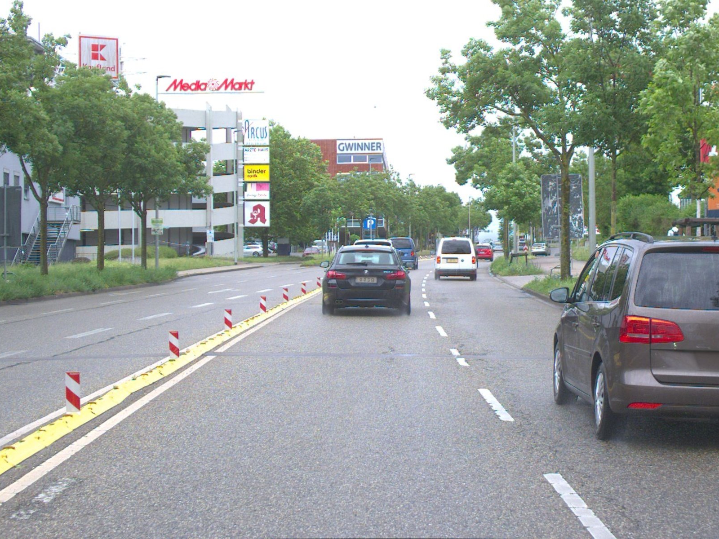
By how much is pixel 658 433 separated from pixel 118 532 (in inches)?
170

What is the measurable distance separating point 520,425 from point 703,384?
2.27 meters

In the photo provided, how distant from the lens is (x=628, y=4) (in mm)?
34839

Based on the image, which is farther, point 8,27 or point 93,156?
point 93,156

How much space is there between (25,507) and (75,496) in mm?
523

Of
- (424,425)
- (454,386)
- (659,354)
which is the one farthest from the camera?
(454,386)

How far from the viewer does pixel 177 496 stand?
30.1 feet

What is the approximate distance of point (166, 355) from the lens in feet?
66.5

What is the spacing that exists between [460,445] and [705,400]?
1.90 m

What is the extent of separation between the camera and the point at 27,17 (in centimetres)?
4650

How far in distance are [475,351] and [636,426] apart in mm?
9982

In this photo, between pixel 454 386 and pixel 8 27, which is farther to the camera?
pixel 8 27

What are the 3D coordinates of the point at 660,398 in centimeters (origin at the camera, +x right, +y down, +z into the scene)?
(211, 90, 1077)

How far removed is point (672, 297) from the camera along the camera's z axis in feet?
40.5

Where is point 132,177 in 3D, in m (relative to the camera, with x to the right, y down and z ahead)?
(-9.59, -3.88, 65.17)

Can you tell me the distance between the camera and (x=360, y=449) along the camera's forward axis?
11079 millimetres

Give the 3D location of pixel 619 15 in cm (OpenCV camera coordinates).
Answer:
(589, -574, 3484)

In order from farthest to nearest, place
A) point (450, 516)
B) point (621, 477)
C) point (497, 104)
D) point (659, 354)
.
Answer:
point (497, 104)
point (659, 354)
point (621, 477)
point (450, 516)

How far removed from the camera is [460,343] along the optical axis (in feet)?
73.7

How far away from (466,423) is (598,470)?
2.94m

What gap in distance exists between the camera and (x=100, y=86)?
186ft

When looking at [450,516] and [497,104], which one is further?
[497,104]

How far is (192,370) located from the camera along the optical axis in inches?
735
